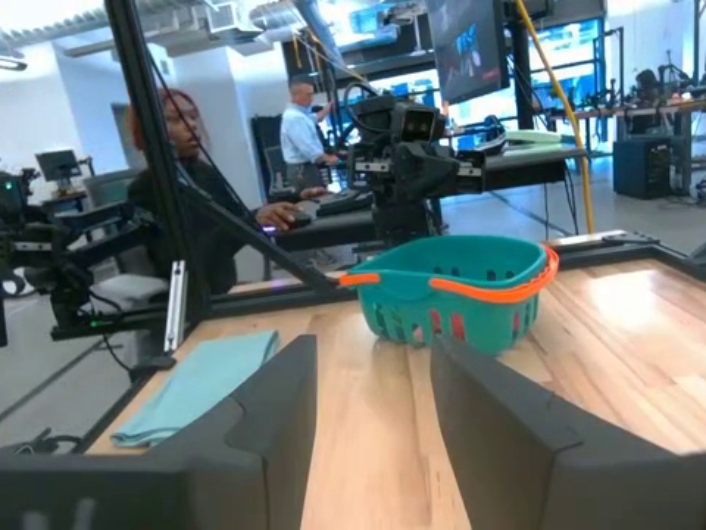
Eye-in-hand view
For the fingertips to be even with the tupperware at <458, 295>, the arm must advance 353mm.
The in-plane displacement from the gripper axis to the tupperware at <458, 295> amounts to 113mm right and 143mm down.
